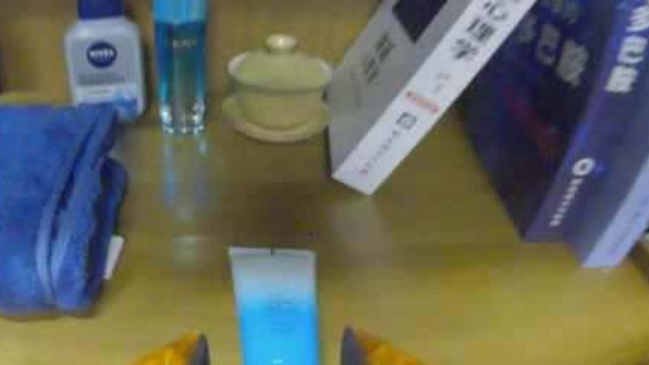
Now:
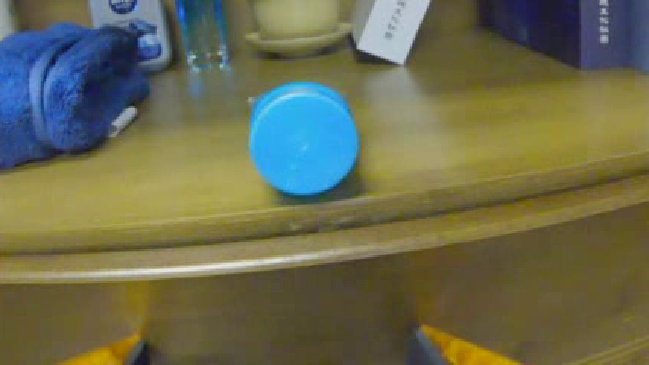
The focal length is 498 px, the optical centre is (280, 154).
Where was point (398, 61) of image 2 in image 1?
[368, 192]
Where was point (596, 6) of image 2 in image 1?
[561, 198]
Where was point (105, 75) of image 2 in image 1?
[99, 222]
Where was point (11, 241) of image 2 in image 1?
out of view
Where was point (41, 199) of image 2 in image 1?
out of view
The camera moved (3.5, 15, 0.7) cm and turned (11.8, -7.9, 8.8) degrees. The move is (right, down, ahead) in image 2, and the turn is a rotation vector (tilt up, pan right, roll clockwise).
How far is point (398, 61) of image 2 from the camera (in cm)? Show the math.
In image 1: (368, 192)
Lens distortion: too large to triangulate
Depth by eye ≈ 30.4 cm
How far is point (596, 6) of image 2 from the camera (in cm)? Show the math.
In image 1: (561, 198)
Lens distortion: too large to triangulate
Depth by eye ≈ 23.2 cm
